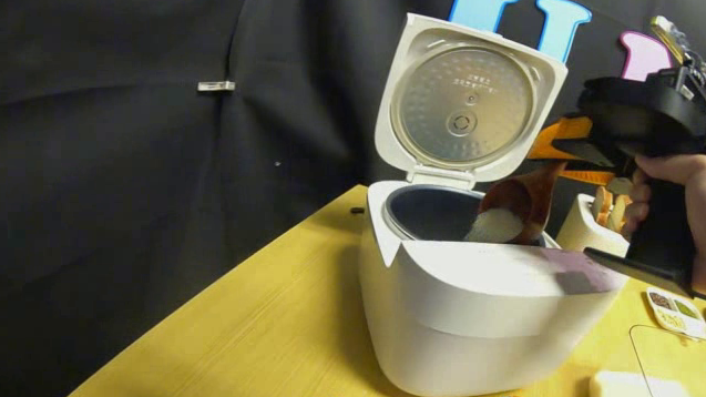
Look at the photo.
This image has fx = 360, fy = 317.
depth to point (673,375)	31.5 cm
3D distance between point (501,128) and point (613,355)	43.3 cm
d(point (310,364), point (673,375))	55.8 cm
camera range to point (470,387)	28.4 cm
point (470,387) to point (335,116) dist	72.5 cm
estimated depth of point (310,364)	34.4 cm
